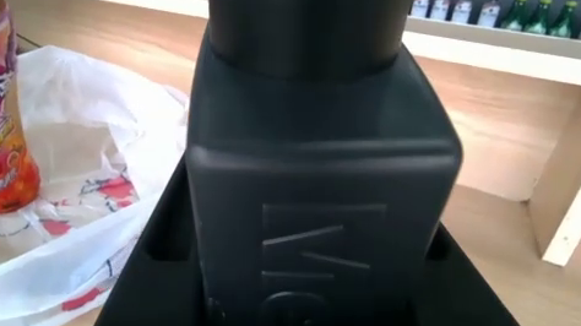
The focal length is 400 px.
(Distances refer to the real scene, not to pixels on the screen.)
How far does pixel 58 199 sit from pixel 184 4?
0.801 feet

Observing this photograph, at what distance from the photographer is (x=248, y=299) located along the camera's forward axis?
69 mm

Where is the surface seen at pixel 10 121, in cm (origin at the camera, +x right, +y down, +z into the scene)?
(-24.9, -3.6, 33.7)

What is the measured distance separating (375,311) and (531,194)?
0.480 meters

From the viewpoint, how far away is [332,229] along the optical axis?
6.0 cm

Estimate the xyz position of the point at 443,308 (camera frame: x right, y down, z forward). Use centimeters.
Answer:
(2.7, 2.6, 7.4)

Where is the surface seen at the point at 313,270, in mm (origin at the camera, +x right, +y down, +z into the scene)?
(3, 17, 65)

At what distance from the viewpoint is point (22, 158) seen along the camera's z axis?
35.9 centimetres

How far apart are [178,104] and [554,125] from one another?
15.78 inches

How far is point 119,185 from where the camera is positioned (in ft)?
1.393

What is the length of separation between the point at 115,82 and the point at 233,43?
0.435 m

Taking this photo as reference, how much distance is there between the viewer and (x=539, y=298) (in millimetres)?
358

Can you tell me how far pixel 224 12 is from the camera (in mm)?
61

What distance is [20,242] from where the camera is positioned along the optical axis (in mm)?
331

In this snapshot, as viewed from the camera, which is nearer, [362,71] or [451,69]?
[362,71]

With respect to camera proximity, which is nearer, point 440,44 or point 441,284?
point 441,284

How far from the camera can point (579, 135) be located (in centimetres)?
39.6

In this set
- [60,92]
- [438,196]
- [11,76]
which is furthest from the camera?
[60,92]

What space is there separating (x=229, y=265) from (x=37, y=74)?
450 millimetres

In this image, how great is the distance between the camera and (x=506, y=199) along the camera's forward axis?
49.6 centimetres

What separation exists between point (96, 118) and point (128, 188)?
3.88 inches

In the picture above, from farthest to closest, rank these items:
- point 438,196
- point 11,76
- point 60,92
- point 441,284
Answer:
point 60,92
point 11,76
point 441,284
point 438,196

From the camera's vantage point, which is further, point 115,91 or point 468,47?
point 115,91
